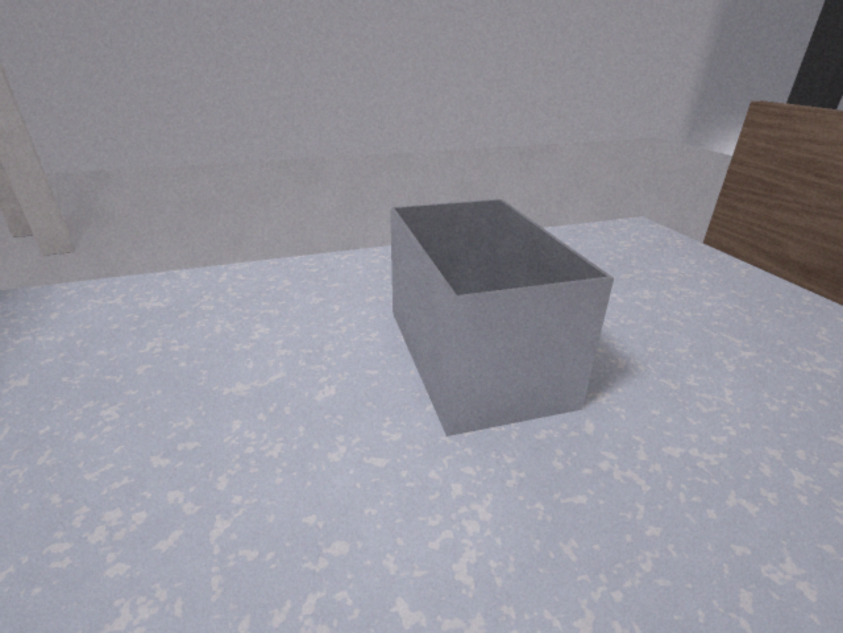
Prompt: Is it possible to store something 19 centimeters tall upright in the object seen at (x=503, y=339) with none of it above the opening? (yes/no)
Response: No.

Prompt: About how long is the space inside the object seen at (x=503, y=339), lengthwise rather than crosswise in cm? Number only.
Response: 15

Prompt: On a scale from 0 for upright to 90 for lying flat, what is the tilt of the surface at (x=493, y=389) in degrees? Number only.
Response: 0

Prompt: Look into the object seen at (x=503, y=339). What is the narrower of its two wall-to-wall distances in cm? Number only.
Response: 9

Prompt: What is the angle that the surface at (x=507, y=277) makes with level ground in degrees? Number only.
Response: 90

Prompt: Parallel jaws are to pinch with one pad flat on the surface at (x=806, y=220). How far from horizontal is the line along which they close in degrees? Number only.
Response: 0

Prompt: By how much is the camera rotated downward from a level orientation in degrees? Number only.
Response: 31

